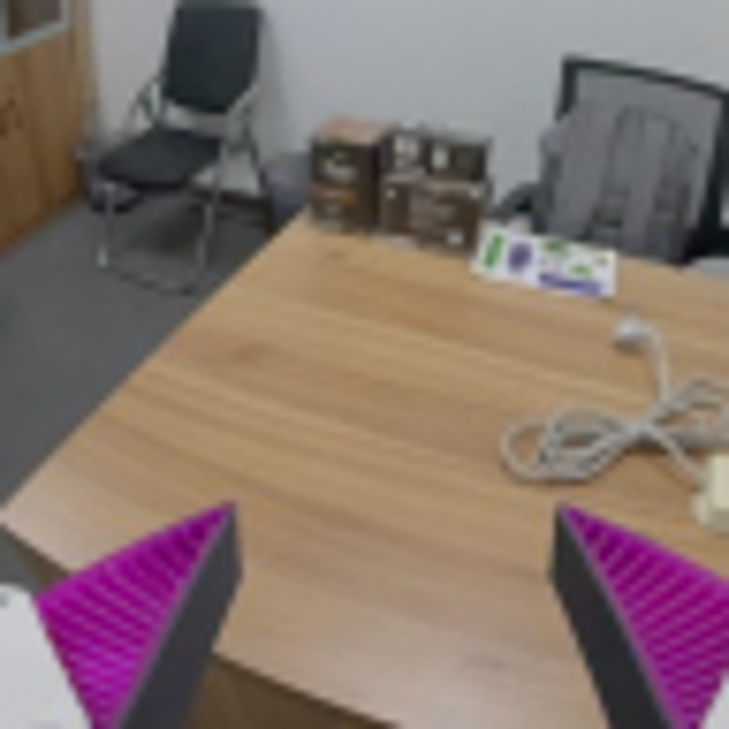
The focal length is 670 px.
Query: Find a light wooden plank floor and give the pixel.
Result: I don't see any light wooden plank floor in this image.
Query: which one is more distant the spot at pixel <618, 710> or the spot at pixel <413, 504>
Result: It would be the spot at pixel <413, 504>.
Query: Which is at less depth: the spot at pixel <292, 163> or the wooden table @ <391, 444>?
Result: The closer one is the wooden table @ <391, 444>.
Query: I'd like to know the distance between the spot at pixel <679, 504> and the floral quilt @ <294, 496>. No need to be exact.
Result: I can't tell, because I don't see any floral quilt.
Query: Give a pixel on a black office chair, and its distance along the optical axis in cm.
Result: <656, 155>, 119 cm
